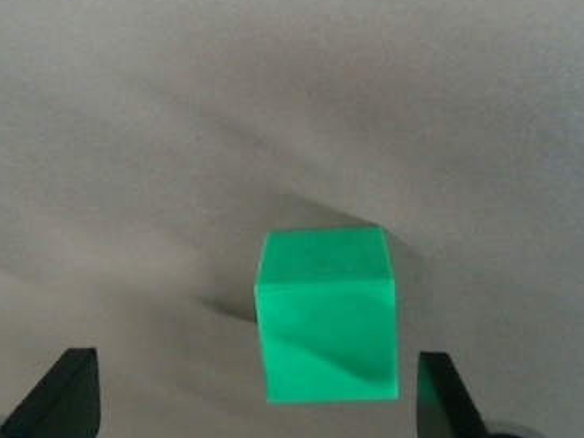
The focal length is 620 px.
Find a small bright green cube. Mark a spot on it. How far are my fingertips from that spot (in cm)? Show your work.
Where the fingertips would meet: at (257, 397), depth ≈ 16.4 cm
Small bright green cube: at (326, 283), depth ≈ 14.6 cm
Ahead = object depth - fingertip depth = 14.6 - 16.4 = -1.8 cm
Right of the fingertips ≈ 1.7 cm
Down from the fingertips ≈ -3.4 cm
Distance = √(ahead² + right² + down²) = √((-1.8)² + 1.7² + (-3.4)²) = 4.2 cm
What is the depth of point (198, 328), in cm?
20.0
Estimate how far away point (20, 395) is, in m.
0.213
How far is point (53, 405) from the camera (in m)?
0.126
